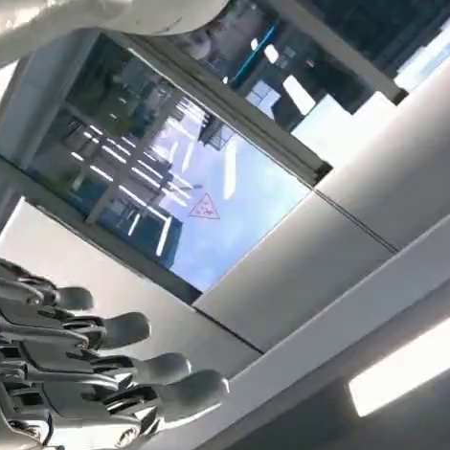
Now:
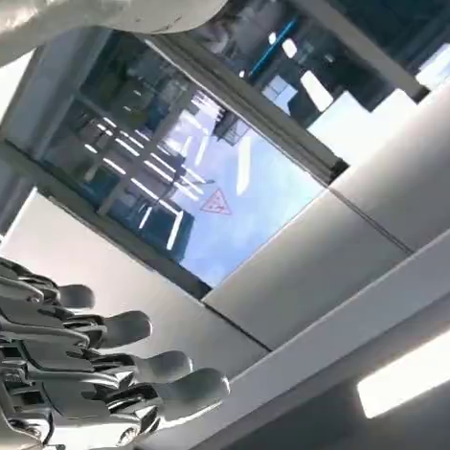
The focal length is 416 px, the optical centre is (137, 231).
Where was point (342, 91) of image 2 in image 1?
[324, 94]
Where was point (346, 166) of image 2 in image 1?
[330, 167]
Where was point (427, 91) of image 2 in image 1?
[405, 93]
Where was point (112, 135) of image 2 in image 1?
[99, 143]
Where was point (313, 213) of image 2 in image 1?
[300, 215]
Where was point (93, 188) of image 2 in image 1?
[81, 196]
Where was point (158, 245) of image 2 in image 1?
[148, 251]
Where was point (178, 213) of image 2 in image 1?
[166, 219]
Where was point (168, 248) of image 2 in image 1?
[157, 254]
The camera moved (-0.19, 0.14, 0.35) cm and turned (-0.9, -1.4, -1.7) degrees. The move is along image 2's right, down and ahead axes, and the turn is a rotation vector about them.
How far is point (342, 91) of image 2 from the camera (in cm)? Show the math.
Match in image 1: (324, 94)
Lens distortion: small
With the camera's turn undone = (324, 94) rotated by (0.9, 1.4, 1.7) degrees = (342, 91)
Disparity in x = 342 − 342 = 0 px, too small to triangulate
Depth ≈ 239.3 cm
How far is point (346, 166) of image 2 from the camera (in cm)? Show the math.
Match in image 1: (330, 167)
Lens distortion: small
With the camera's turn undone = (330, 167) rotated by (0.9, 1.4, 1.7) degrees = (345, 165)
Disparity in x = 345 − 346 = -1 px, too small to triangulate
Depth ≈ 253.2 cm
